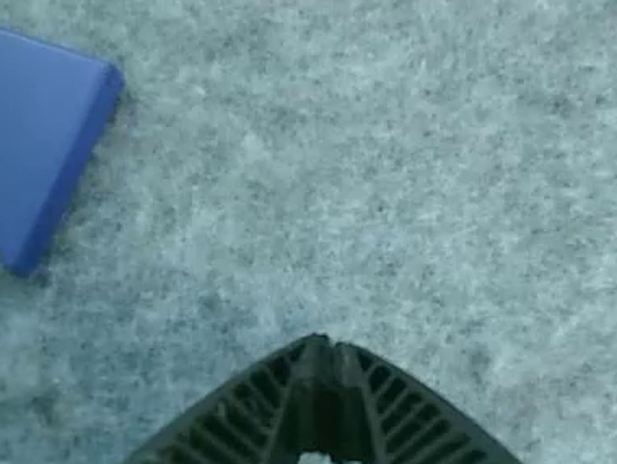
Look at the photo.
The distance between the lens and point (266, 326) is 147 millimeters.
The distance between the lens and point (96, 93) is 154 millimeters.
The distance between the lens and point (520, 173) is 148 millimeters.
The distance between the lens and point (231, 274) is 150 millimeters.
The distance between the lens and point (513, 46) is 154 millimeters.
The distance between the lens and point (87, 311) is 153 millimeters.
